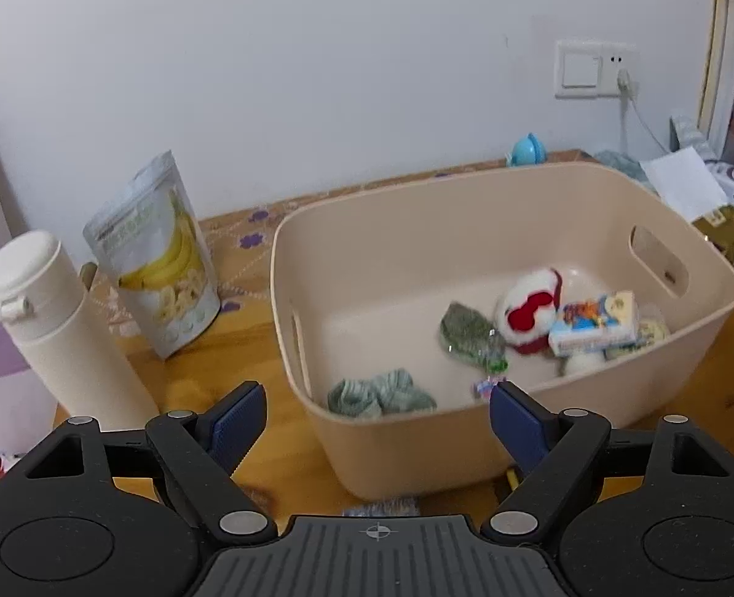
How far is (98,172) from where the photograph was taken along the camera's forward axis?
19.57 inches

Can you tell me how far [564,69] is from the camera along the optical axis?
1.877 ft

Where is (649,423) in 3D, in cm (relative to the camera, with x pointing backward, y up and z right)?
(-29.3, -9.8, 21.4)

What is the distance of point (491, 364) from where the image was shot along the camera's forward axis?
1.097 feet

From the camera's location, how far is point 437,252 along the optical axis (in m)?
0.39

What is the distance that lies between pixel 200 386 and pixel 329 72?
0.39 m

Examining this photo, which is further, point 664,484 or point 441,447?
point 441,447

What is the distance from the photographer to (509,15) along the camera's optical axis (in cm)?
50.7

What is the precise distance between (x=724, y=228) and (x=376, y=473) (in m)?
0.41

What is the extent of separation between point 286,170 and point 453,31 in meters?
0.28

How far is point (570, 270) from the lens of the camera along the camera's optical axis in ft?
1.37

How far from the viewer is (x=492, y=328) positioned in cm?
35.0

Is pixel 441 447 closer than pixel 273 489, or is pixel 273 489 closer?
pixel 441 447

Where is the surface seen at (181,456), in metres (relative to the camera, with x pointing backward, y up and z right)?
(-0.081, -0.031, -0.036)

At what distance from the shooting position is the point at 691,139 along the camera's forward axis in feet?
2.20

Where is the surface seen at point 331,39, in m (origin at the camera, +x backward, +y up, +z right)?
(-0.482, 0.306, -0.044)

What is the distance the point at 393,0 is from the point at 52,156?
46.8 centimetres

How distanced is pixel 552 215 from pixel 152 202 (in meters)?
0.35

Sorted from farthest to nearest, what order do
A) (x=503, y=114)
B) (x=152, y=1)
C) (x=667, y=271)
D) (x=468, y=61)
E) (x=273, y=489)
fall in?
(x=503, y=114) > (x=468, y=61) > (x=152, y=1) > (x=667, y=271) > (x=273, y=489)

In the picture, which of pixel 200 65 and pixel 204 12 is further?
pixel 200 65

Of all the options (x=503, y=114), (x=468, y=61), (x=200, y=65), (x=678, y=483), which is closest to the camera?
(x=678, y=483)

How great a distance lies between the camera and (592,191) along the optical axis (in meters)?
0.37

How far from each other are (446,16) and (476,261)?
333 millimetres
